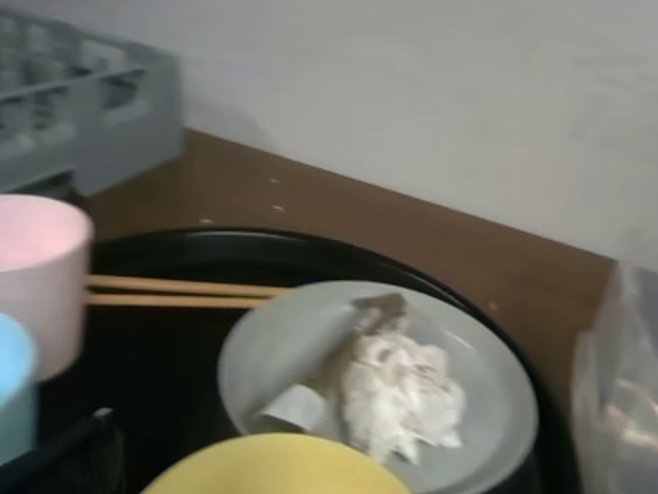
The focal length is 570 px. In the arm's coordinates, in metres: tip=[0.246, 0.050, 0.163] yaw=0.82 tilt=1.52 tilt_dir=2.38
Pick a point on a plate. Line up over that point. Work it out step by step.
Plate: at (296, 326)
Spot straight below the gripper: below the image
Gap right in the image ≈ -0.034 m
Gap up in the image ≈ 0.242 m
Image right, in the arm's axes = (cos(yaw), sin(yaw)) = (cos(0.82), sin(0.82)) = (0.682, 0.731)
Image up, in the arm's axes = (-sin(yaw), cos(yaw)) = (-0.731, 0.682)
Move = gap right × image right + gap up × image up = -0.034 × (0.682, 0.731) + 0.242 × (-0.731, 0.682) = (-0.200, 0.140) m
New position = tip + move = (0.246, 0.050) + (-0.200, 0.140) = (0.046, 0.190) m
Distance to move = √((-0.200)² + 0.140²) = 0.244 m
Lined up to begin with (within 0.02 m)? 0.244 ≥ 0.02, so no
